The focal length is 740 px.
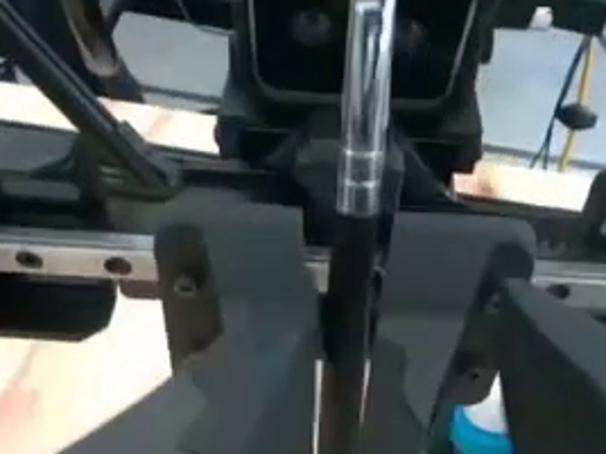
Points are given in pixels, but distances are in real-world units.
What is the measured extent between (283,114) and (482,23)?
4.9 centimetres

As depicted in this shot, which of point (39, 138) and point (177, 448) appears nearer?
point (177, 448)

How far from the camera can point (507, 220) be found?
0.145m

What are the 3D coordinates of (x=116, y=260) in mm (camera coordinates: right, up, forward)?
(-43, -8, 172)

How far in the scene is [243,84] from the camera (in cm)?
17.0

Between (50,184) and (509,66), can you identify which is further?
(509,66)

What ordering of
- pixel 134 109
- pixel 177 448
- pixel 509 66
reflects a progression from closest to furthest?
pixel 177 448, pixel 134 109, pixel 509 66

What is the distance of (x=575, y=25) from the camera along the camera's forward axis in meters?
0.874

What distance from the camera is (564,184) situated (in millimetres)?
703

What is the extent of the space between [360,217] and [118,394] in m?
0.358

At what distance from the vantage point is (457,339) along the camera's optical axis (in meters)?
0.137

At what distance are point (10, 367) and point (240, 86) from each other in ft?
1.069

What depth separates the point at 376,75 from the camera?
0.308 feet

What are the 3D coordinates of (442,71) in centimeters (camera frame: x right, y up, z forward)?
(3.1, 3.4, 15.9)

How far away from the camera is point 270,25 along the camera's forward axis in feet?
0.501

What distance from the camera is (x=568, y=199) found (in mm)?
678

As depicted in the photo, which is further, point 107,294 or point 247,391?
point 107,294

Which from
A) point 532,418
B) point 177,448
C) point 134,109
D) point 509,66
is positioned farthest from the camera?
point 509,66

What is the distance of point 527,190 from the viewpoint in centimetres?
68.4

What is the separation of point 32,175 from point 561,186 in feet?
2.050

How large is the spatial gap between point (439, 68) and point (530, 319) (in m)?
0.084

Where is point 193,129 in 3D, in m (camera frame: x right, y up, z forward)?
(-0.103, 0.093, 0.712)

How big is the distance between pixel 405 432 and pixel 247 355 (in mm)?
55
